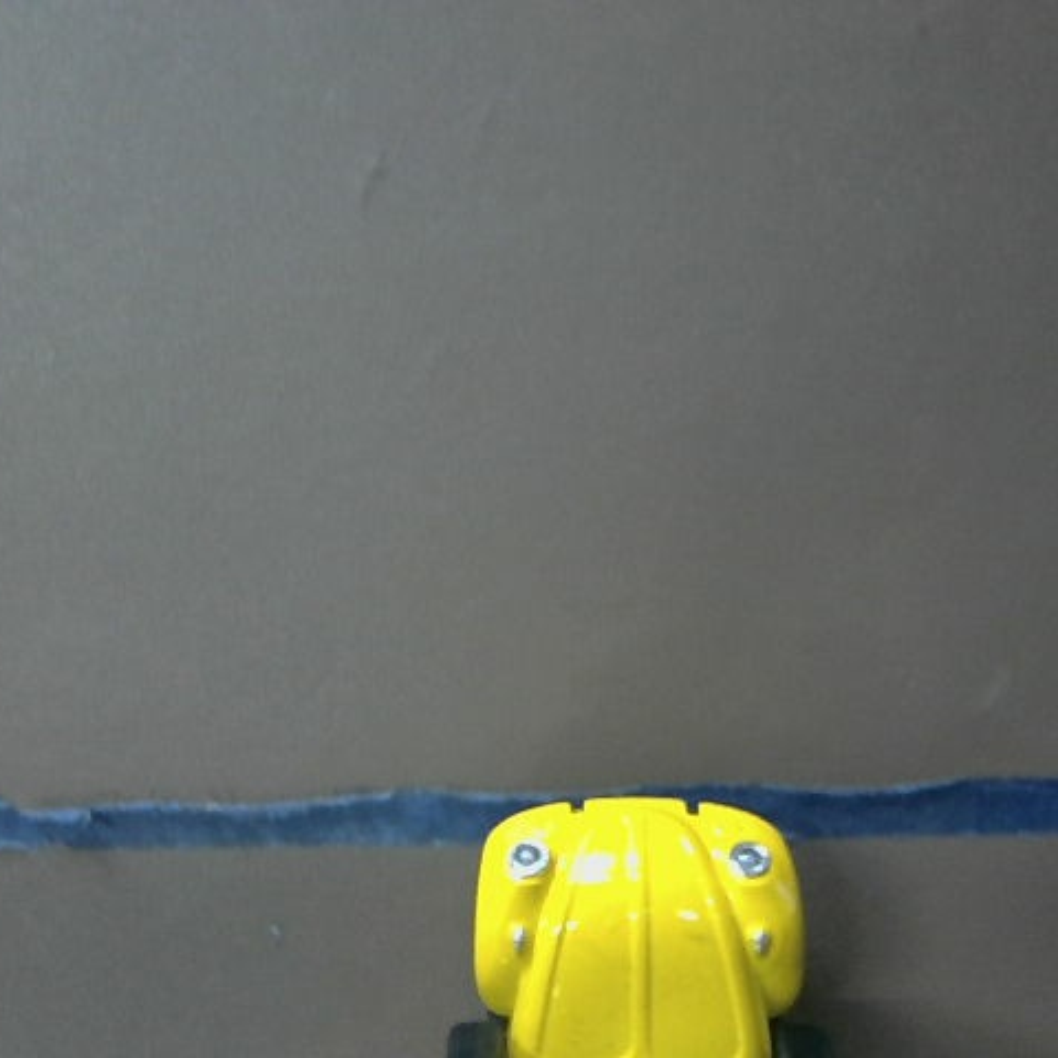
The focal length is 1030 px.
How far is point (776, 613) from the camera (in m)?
0.170
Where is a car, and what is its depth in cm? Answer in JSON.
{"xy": [638, 920], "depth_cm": 13.5}
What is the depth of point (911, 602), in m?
0.170
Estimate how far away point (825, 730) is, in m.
0.171
